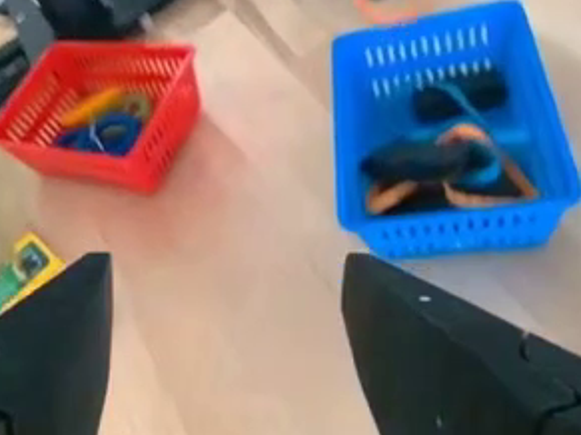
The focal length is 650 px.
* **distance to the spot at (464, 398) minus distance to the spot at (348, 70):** -358 mm.
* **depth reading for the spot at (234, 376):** 379 mm.
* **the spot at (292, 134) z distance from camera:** 473 mm.
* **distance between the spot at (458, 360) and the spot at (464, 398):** 4 mm.
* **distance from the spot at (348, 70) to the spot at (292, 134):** 64 mm.
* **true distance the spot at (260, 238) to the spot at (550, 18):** 250 mm.
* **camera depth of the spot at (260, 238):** 428 mm.
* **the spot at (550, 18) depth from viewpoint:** 471 mm.
